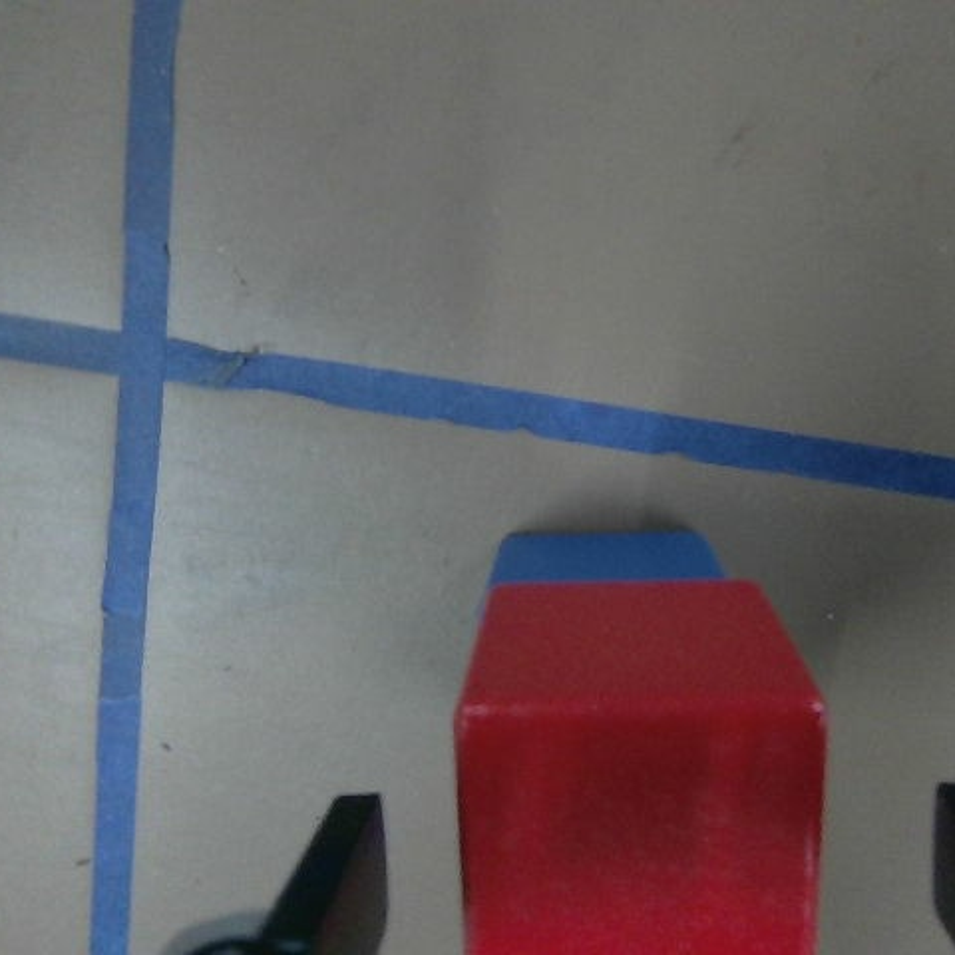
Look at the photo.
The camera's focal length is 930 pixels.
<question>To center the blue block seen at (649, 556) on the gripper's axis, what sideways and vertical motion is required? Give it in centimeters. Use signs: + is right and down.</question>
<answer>[0.2, -3.6]</answer>
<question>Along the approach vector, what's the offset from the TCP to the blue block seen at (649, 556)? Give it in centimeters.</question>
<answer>4.3</answer>
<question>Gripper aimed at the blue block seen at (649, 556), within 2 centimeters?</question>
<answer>No.</answer>
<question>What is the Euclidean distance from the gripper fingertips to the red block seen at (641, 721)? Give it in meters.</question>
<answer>0.045</answer>
